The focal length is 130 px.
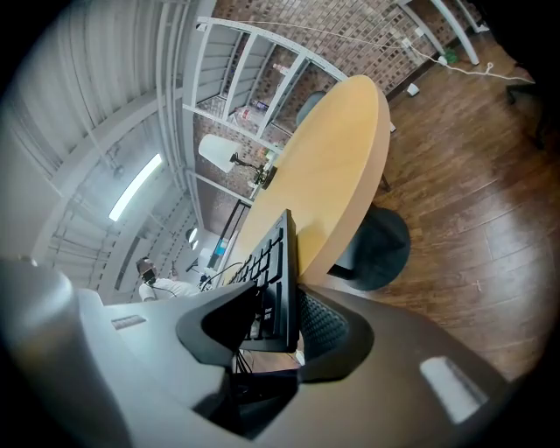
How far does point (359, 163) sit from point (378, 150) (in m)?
0.024

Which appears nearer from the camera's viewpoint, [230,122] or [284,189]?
[284,189]

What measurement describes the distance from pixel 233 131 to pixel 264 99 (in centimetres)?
80.7

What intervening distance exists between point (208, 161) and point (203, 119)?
102.1 cm

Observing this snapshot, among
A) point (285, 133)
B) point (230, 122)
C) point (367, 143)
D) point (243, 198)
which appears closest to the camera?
point (367, 143)

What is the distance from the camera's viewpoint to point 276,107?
4.209 feet

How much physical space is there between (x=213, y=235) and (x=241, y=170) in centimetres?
413.2

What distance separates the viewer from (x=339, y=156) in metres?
0.146

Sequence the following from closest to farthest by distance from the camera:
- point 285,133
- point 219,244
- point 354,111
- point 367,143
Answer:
point 367,143
point 354,111
point 285,133
point 219,244

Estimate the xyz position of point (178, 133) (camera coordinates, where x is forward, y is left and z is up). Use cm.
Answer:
(199.0, 200.3, 176.8)

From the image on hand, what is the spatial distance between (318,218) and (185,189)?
14.453 ft

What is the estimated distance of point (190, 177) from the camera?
3184mm

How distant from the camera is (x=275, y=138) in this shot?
1876 millimetres

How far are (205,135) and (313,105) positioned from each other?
7.311 ft

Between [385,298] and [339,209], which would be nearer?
[339,209]

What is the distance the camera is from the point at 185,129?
1968 millimetres

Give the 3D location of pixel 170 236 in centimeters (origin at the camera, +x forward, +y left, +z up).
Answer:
(369.4, 363.0, -50.1)

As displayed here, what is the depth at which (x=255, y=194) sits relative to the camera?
2.075m

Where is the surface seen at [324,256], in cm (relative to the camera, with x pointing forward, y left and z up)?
(11.2, -4.0, -3.1)

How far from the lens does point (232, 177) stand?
116.52 inches

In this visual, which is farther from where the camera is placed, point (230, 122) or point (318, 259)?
point (230, 122)

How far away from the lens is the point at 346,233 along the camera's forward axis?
10.9 cm

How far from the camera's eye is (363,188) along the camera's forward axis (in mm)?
102
